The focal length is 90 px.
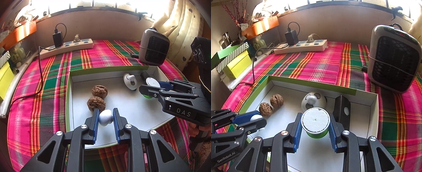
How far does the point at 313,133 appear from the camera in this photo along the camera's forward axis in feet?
0.288

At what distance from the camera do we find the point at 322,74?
0.741 feet

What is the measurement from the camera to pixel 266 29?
15.51 inches

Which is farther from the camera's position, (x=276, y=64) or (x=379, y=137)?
(x=276, y=64)

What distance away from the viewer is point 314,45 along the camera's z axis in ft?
1.061

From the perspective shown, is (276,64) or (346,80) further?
(276,64)

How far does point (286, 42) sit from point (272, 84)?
18.15 inches

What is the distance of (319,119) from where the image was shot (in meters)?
0.098

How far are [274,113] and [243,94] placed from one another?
17.2 cm

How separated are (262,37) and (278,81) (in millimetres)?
427

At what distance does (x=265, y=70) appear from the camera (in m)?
0.303

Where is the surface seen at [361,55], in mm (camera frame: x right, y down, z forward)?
(158, -110, 281)

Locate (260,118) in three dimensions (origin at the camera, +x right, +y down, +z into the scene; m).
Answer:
(-0.090, 0.051, 0.118)

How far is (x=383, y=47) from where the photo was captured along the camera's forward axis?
0.385ft

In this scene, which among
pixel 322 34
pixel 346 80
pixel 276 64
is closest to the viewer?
pixel 346 80

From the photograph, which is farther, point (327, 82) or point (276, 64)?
point (276, 64)

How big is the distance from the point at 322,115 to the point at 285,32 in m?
0.610

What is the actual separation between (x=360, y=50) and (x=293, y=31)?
28.9 centimetres

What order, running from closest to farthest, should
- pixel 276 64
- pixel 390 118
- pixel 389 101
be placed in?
pixel 390 118 → pixel 389 101 → pixel 276 64

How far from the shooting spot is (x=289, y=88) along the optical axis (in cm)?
20.4

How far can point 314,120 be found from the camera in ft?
0.320

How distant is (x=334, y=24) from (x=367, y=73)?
0.352m

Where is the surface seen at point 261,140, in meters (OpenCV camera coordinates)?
(-0.048, 0.047, 0.059)
